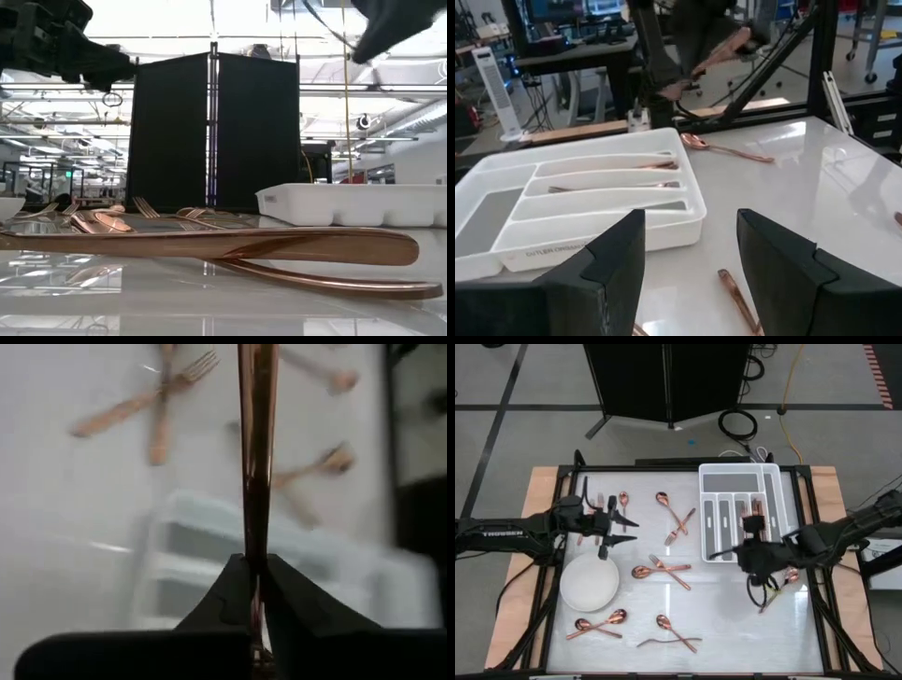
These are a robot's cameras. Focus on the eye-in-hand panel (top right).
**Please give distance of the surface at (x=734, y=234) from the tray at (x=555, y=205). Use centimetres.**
26.5

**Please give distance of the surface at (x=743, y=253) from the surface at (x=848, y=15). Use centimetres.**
513.5

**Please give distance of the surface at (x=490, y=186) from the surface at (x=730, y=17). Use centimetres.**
49.7

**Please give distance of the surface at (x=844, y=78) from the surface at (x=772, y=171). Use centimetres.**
361.7

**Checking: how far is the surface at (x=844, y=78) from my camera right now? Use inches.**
138.6

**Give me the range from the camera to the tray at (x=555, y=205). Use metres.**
0.445

